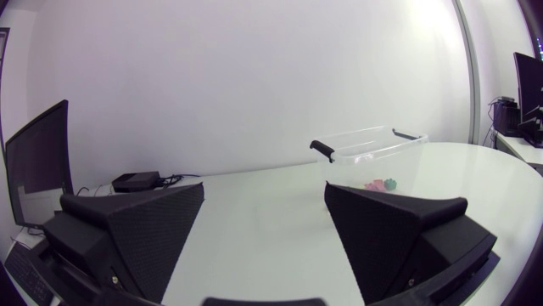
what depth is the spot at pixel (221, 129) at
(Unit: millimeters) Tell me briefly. In this image, the depth of the spot at pixel (221, 129) is roughly 783 millimeters.
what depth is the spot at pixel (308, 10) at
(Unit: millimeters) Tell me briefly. In this image, the depth of the spot at pixel (308, 10) is roughly 662 millimeters.
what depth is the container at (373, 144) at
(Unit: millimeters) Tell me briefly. In this image, the depth of the container at (373, 144) is roughly 512 millimeters.
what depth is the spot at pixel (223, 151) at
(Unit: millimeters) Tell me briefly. In this image, the depth of the spot at pixel (223, 151) is roughly 805 millimeters.
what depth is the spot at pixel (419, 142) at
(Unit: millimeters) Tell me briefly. In this image, the depth of the spot at pixel (419, 142) is roughly 336 millimeters.
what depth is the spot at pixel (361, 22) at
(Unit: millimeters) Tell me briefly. In this image, the depth of the spot at pixel (361, 22) is roughly 669 millimeters.
